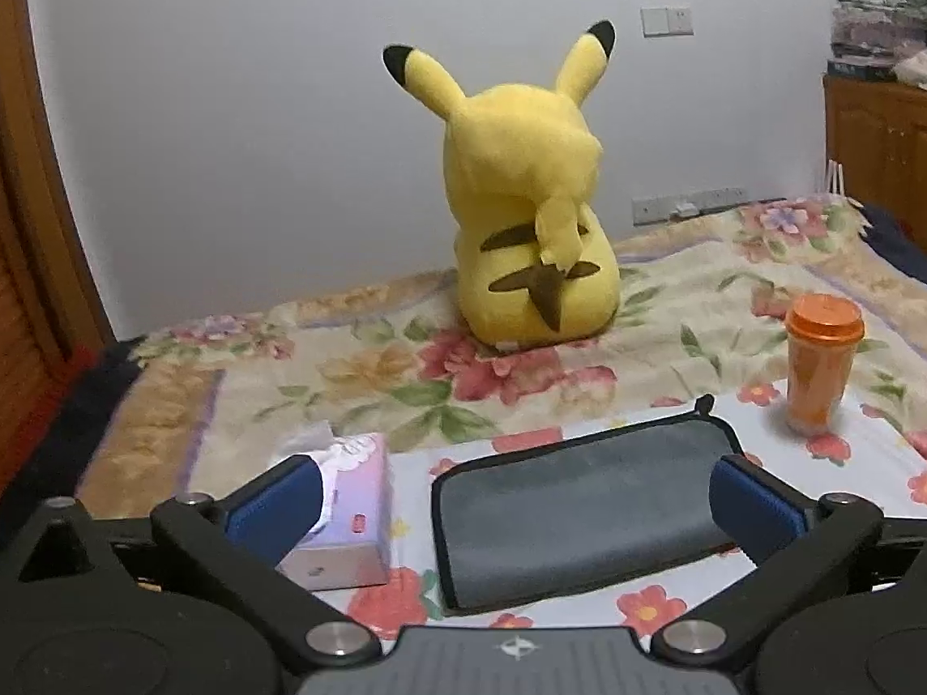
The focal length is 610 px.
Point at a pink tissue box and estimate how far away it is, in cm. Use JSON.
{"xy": [341, 555], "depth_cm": 45.9}
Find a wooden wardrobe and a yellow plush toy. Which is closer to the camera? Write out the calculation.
Wooden wardrobe: at (3, 281), depth: about 65.5 cm
Yellow plush toy: at (521, 153), depth: about 74.7 cm
Comparison: 65.5 < 74.7
Answer: wooden wardrobe
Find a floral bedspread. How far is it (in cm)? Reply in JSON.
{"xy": [386, 358], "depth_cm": 90.7}
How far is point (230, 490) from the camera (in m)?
0.63
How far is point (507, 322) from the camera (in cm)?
83.6
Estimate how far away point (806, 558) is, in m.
0.07
